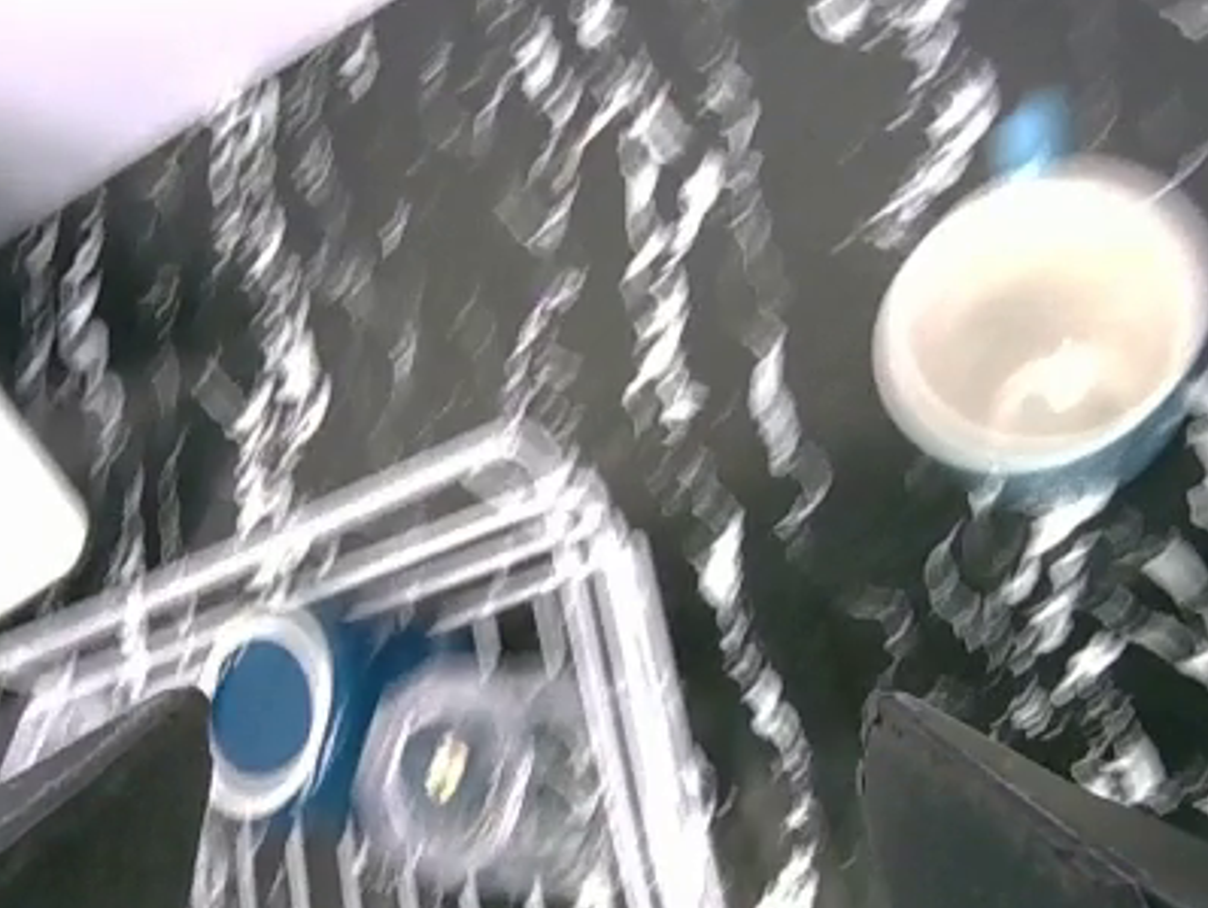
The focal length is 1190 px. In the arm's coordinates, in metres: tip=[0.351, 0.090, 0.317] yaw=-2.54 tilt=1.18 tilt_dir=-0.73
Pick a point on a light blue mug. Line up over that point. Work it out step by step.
Light blue mug: at (1045, 326)
Going straight down, the gripper lands at: (985, 808)
Offset right in the picture ≈ 0.039 m
Offset up in the picture ≈ 0.156 m
Picture right, in the arm's axes = (cos(yaw), sin(yaw)) = (cos(-2.54), sin(-2.54)) = (-0.824, -0.566)
Picture up, in the arm's axes = (-sin(yaw), cos(yaw)) = (0.566, -0.824)
Move = offset right × picture right + offset up × picture up = 0.039 × (-0.824, -0.566) + 0.156 × (0.566, -0.824) = (0.056, -0.151) m
Target = tip + move = (0.351, 0.090) + (0.056, -0.151) = (0.407, -0.061) m
Length of the move = √(0.056² + (-0.151)²) = 0.161 m
Lined up already (within 0.02 m)? 0.161 ≥ 0.02, so no
